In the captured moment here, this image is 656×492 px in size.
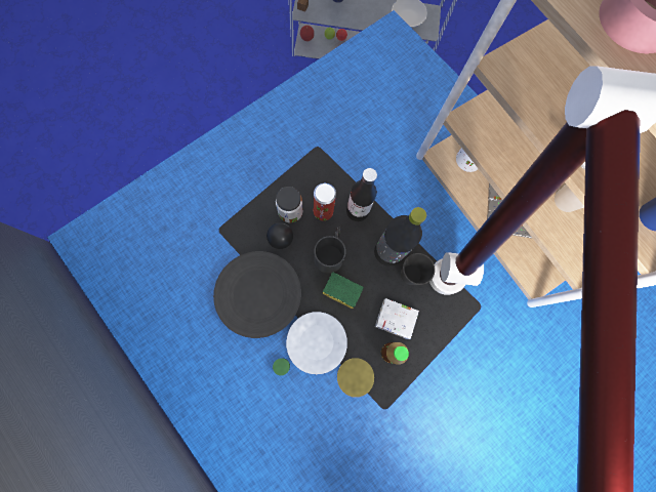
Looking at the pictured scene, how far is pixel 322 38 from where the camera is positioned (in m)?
2.268

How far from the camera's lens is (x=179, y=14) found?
7.459 feet

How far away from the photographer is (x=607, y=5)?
1.791 ft

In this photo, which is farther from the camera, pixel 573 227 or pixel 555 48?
pixel 573 227

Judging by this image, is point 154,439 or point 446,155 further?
point 446,155

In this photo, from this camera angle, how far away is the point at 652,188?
2.298ft

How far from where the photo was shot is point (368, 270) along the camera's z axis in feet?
3.384

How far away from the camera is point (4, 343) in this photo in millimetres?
628

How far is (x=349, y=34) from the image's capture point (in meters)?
2.282

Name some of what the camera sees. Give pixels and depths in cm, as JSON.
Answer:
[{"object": "mug", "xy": [329, 253], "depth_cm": 103.4}, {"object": "bottle", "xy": [400, 237], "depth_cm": 83.3}, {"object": "plate", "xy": [317, 342], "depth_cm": 97.7}]

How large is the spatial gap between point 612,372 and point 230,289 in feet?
2.586

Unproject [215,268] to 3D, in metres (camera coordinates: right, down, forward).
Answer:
(-0.285, 0.056, 1.018)

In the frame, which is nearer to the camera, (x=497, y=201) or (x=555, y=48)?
(x=555, y=48)

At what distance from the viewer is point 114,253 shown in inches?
40.01

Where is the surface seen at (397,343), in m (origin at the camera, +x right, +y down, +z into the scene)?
(0.155, 0.219, 0.896)

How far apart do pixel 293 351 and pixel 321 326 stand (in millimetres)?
89

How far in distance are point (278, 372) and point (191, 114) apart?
65.43 inches

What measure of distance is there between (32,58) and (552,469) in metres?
2.894
